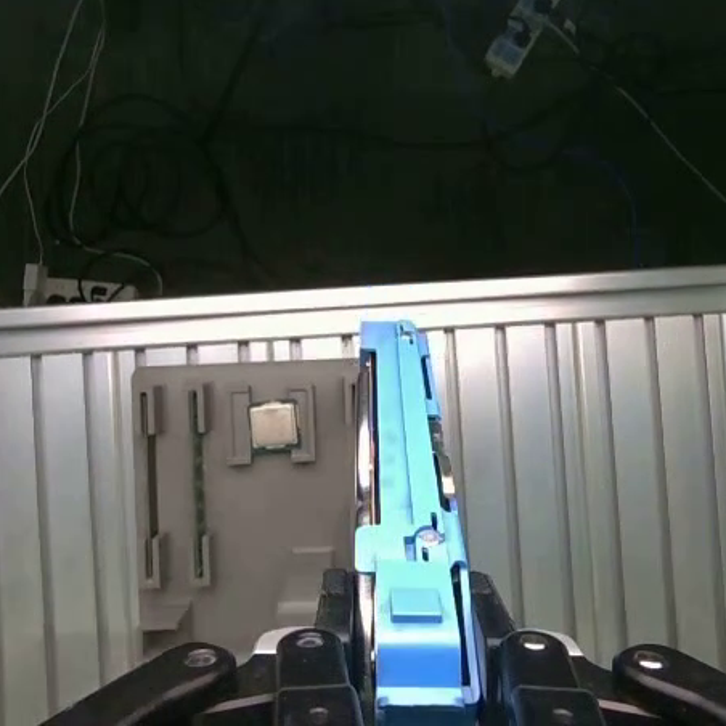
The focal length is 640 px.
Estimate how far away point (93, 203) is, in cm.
133.9
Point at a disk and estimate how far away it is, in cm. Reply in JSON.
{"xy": [399, 469], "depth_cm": 17.3}
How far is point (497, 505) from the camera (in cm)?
49.3
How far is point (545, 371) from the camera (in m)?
0.498
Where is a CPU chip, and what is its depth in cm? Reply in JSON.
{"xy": [273, 421], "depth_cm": 47.1}
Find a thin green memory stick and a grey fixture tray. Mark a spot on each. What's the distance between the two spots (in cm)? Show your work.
Thin green memory stick: pixel (199, 487), depth ≈ 47.3 cm
Grey fixture tray: pixel (257, 503), depth ≈ 48.2 cm
Offset across the image ≈ 4.4 cm
Depth offset = 48.2 − 47.3 = 0.9 cm
Total distance = √(offset across the image² + depth offset²) = √(4.4² + 0.9²) = 4.5 cm
